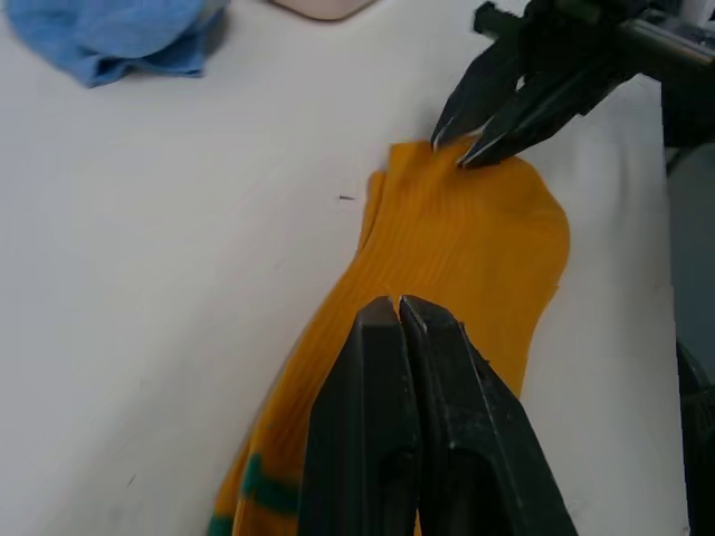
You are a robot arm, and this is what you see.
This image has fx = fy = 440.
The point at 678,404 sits 6.9 inches from the camera.
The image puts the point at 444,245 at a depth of 7.3 inches.
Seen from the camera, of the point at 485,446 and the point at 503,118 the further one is the point at 503,118.
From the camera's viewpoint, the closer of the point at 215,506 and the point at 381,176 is the point at 215,506.
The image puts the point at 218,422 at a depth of 5.6 inches.
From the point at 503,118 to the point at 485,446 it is 6.3 inches.
